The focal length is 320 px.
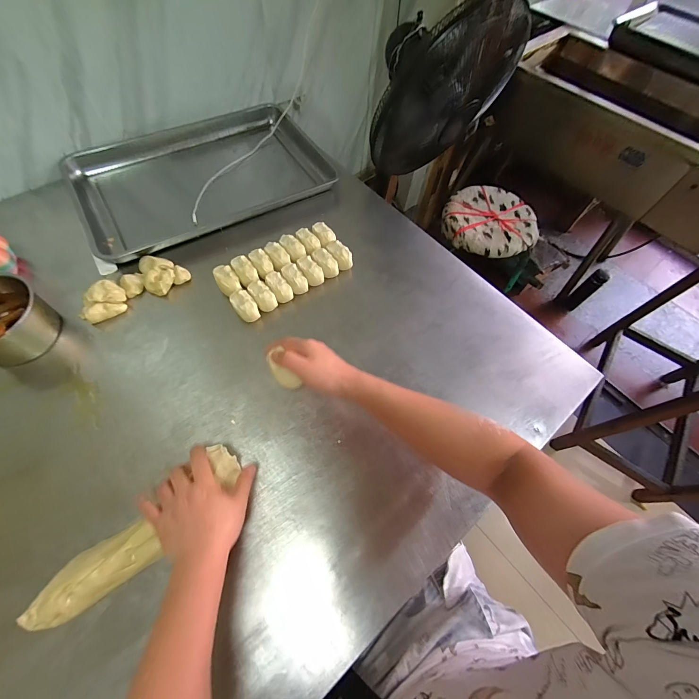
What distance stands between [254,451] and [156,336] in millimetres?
334

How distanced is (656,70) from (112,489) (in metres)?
1.950

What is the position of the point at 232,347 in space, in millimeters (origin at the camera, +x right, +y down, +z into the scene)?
(-239, -4, 664)

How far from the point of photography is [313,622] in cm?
46.2

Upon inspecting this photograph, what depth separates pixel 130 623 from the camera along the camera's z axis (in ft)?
1.509

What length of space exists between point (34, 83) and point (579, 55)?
5.877 feet

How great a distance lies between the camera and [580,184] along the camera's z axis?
1.364 metres

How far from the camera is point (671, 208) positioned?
1042mm

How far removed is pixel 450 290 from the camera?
2.439ft

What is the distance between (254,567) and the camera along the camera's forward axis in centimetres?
48.0

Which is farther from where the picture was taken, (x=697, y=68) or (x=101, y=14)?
(x=697, y=68)

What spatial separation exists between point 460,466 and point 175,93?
3.819 feet

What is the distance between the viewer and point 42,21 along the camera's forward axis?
658 millimetres

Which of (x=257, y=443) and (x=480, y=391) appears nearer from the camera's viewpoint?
(x=257, y=443)

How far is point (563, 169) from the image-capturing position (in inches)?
54.39

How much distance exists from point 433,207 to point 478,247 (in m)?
0.599

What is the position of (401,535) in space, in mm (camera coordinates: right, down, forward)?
(84, 298, 521)

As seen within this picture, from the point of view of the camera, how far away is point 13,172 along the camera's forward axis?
0.808 m

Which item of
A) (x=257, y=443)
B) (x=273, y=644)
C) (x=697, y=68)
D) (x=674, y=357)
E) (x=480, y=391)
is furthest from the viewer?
(x=674, y=357)

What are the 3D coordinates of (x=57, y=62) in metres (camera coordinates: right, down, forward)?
(-0.638, -0.629, 0.711)

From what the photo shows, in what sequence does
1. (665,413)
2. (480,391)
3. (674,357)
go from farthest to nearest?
(674,357) → (665,413) → (480,391)

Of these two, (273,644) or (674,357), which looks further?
(674,357)

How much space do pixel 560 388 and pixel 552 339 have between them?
10.7cm
